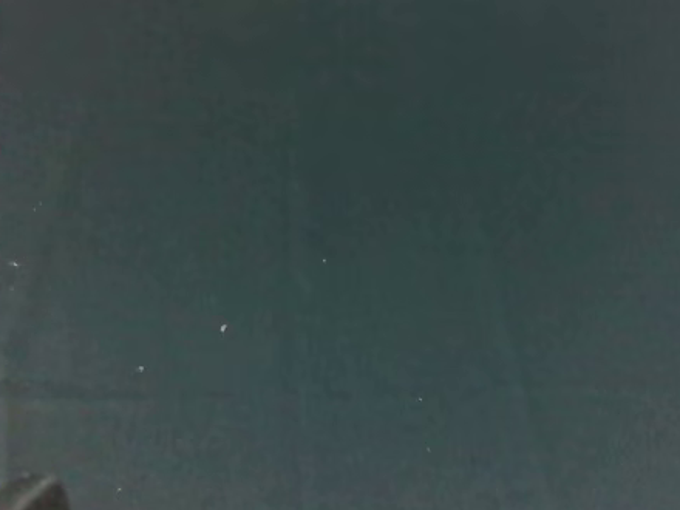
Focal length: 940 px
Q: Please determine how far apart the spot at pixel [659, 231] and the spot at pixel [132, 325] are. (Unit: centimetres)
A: My estimate is 26.6 cm.
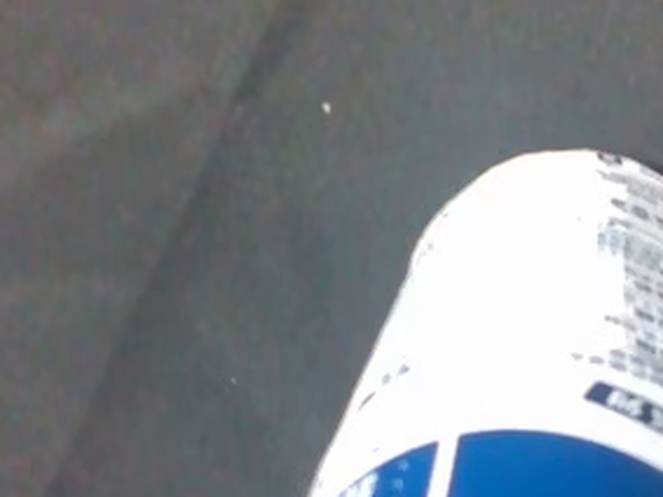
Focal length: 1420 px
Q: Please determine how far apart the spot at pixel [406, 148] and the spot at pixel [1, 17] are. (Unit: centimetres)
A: My estimate is 6.4 cm.
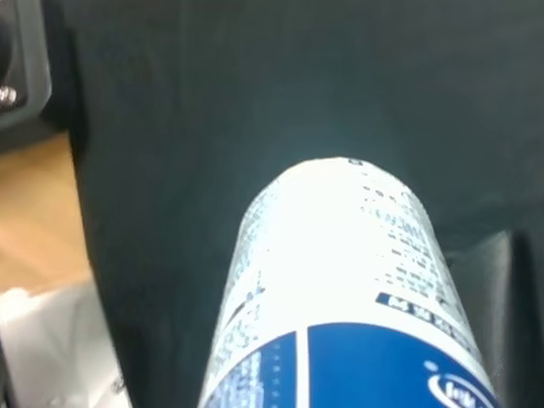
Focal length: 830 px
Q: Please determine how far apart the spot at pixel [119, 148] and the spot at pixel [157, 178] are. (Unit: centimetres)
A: My estimate is 3.2 cm.
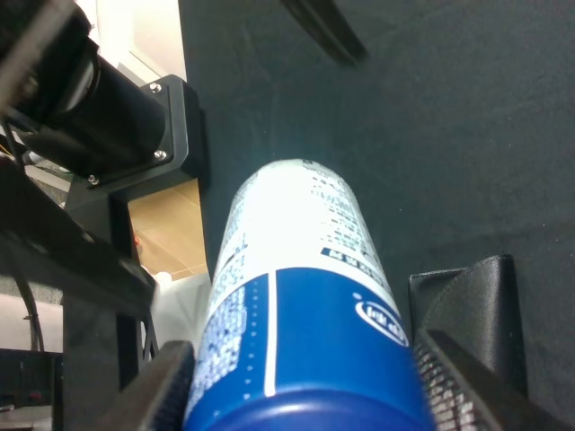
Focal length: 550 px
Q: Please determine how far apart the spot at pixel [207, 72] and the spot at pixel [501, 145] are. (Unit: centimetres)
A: My estimate is 27.7 cm.
